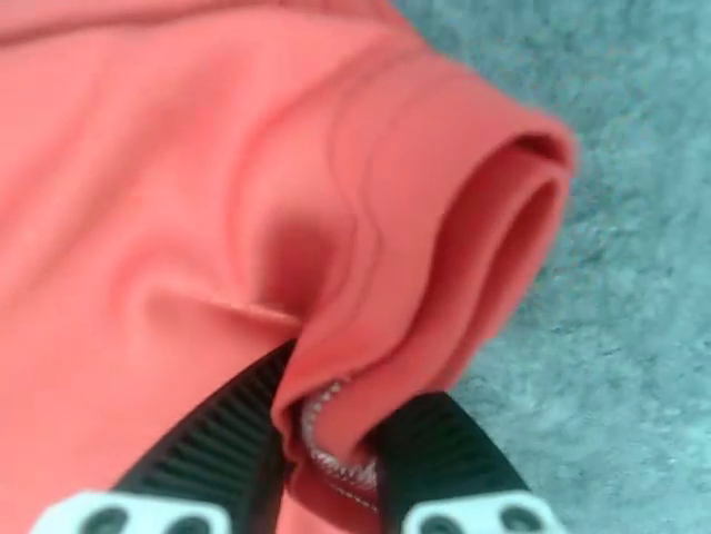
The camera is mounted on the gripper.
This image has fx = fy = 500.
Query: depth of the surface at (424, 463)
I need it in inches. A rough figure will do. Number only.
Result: 3
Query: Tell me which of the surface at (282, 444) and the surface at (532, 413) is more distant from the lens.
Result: surface at (532, 413)
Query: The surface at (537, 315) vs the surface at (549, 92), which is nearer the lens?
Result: surface at (549, 92)
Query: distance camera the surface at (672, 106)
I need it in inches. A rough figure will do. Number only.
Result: 4
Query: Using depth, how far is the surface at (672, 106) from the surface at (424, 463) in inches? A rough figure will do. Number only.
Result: 3
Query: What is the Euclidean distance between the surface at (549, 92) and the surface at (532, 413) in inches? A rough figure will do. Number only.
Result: 3
